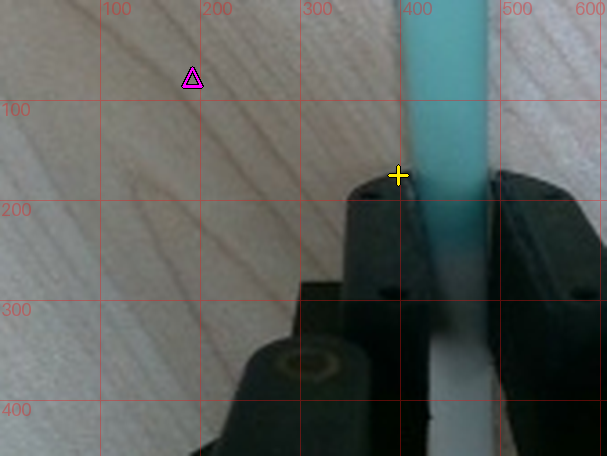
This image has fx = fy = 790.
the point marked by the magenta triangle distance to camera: 10.9 centimeters
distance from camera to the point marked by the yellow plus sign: 10.1 centimeters
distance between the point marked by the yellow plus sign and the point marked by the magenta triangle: 3.2 centimeters
